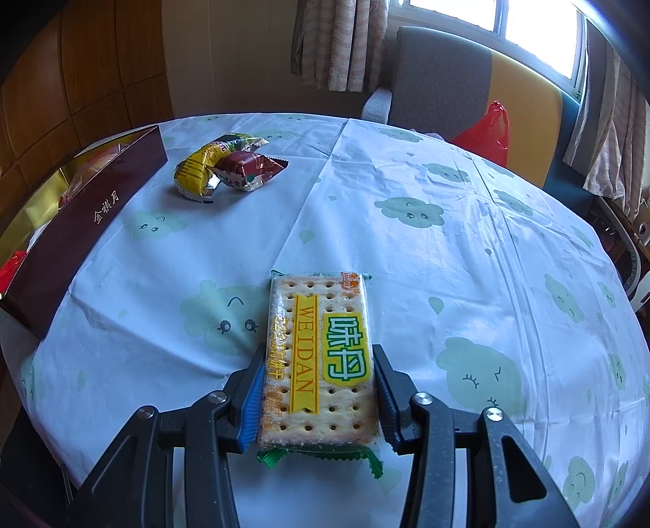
The red plastic bag at pixel column 486, row 134 vs the spot at column 395, row 330: is the first one farther from the camera? Reply YES or NO.
=> YES
Estimate how far from the lens the dark red packet at pixel column 248, row 169 is. (in cm)
=> approx. 19.8 cm
For the spot at column 518, row 321 and the yellow packet at pixel column 195, row 171, whose distance to the camera is larger?
=> the yellow packet at pixel column 195, row 171
Report the depth value at the armchair at pixel column 442, row 86. (in cm)
=> approx. 62.5 cm
Camera distance of the spot at column 531, row 249? (in cm)
=> approx. 19.1 cm
Give the 3D distance separating the spot at column 395, row 330 and the yellow packet at pixel column 195, row 171. (in cm)
=> approx. 21.3 cm
I need to know if the cracker pack at pixel column 319, row 353 is closer than 5 cm to the camera. Reply YES or NO.
=> NO
Find out if the spot at column 166, row 288 is farther than 6.6 cm from the camera
Reply YES or NO.
=> YES
